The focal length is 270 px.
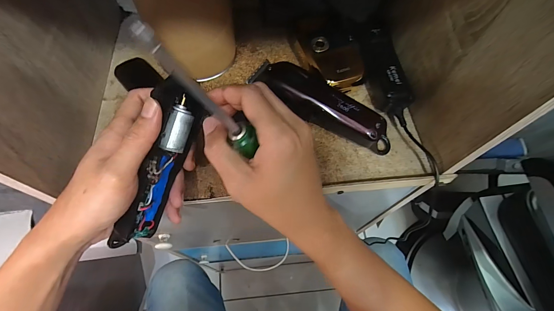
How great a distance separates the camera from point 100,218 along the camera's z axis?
215mm

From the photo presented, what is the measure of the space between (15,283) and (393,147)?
0.366 meters

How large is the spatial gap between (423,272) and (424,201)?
0.265 metres

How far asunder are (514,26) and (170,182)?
311mm

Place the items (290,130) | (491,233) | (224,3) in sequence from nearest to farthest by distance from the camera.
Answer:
(290,130)
(224,3)
(491,233)

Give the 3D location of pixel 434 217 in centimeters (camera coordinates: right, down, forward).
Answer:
(58.9, 23.0, 102.7)

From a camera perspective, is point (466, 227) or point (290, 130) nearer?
point (290, 130)

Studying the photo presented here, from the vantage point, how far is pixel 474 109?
245mm

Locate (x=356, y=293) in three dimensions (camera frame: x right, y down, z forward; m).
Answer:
(0.076, 0.131, 0.262)

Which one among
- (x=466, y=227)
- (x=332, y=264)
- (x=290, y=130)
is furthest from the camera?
(x=466, y=227)

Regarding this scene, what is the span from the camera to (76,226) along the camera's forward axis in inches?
8.33

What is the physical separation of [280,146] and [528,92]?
0.179 meters

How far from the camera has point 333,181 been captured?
11.81 inches

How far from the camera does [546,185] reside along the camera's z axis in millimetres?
430

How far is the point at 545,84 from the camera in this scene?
18.1 centimetres

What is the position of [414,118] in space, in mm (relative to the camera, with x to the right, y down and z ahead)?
(165, -44, 330)

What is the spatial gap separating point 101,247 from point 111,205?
2.783 feet

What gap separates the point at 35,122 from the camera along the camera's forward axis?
0.751 feet

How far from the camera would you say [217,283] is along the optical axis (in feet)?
3.432

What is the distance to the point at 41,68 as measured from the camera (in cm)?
23.8

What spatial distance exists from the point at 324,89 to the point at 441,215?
0.911 m

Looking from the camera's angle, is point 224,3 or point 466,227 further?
point 466,227

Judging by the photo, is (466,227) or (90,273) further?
(90,273)
